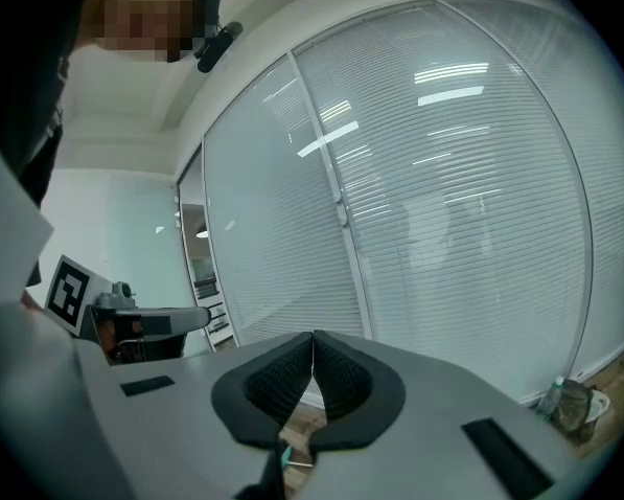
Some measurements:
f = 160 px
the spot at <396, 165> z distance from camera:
51.2 cm
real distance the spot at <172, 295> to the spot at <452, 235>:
253.3 cm
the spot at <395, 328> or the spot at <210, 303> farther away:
the spot at <210, 303>
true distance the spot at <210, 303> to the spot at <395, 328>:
239.7 cm
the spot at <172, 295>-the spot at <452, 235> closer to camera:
the spot at <452, 235>
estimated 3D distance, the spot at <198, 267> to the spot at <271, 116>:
197.8 cm
